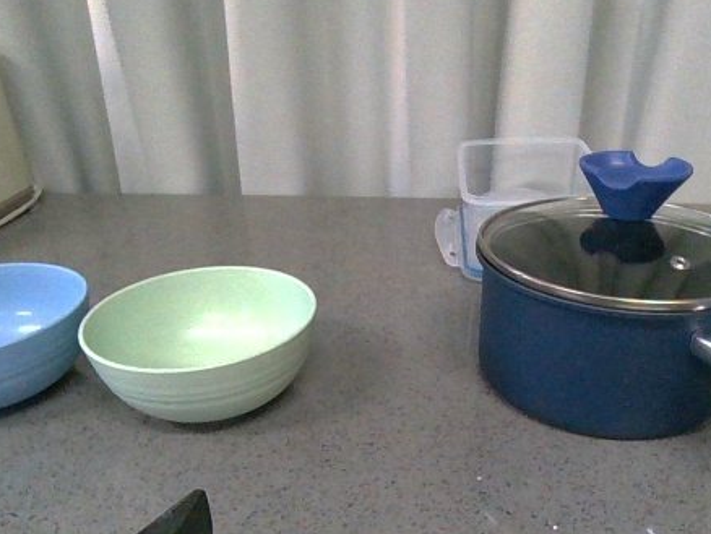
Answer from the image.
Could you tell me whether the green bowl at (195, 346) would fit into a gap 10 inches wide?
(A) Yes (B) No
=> (A) Yes
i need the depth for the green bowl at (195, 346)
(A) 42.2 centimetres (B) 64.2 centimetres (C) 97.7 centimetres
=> (A) 42.2 centimetres
